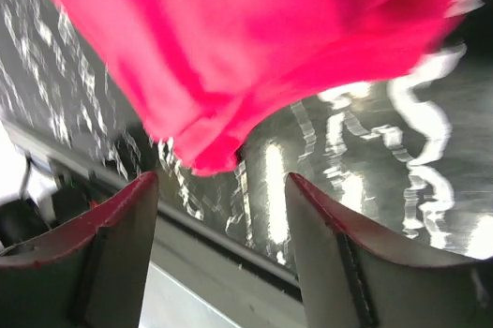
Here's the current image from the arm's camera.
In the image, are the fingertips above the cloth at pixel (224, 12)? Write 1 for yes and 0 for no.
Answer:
0
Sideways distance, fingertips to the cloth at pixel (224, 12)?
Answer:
0.2 cm to the right
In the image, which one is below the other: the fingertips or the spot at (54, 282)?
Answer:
the spot at (54, 282)
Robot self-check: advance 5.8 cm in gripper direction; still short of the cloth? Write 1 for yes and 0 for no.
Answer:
1
